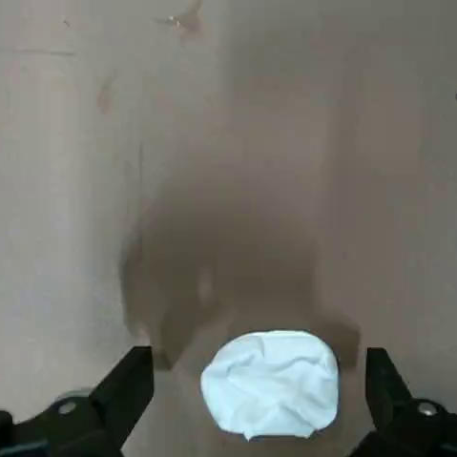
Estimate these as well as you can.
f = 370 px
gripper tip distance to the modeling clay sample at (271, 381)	2.2 centimetres.
